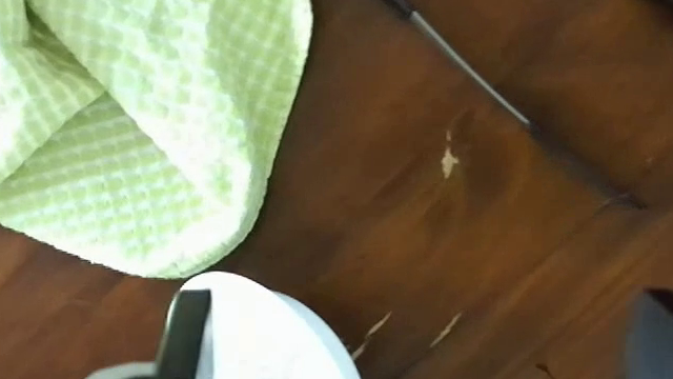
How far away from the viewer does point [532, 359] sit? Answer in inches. 16.2 in
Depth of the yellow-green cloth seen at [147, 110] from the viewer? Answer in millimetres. 387 mm
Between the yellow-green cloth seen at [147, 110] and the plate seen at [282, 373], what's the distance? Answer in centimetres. 14.8 cm
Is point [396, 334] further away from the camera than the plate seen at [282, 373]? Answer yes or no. yes
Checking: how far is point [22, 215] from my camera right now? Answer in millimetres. 417 mm
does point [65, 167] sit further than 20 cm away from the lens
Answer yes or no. yes
